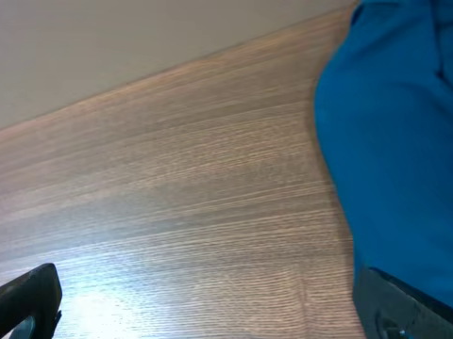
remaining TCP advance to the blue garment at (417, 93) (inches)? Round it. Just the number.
8
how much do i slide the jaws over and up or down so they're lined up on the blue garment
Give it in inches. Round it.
right by 7 / up by 1
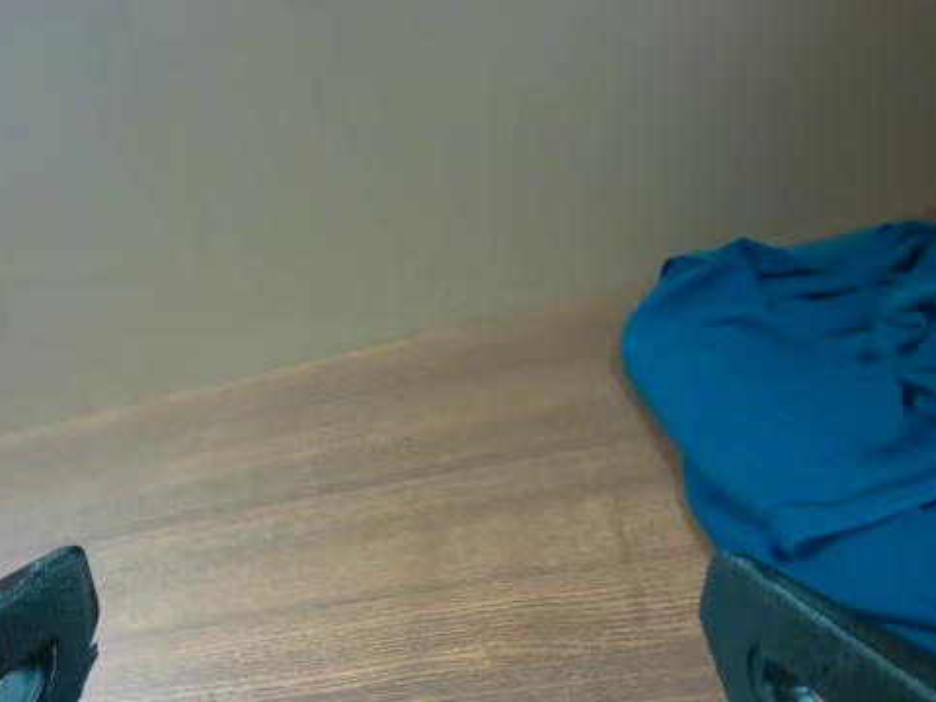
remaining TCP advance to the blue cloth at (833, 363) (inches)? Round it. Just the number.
10
